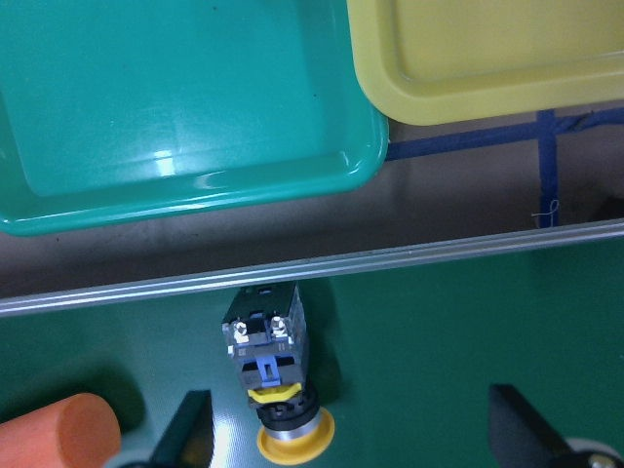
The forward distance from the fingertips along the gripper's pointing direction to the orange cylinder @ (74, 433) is 6.4 cm.
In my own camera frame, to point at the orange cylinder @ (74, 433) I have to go down.
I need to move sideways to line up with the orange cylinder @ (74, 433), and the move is 13.4 cm to the left.
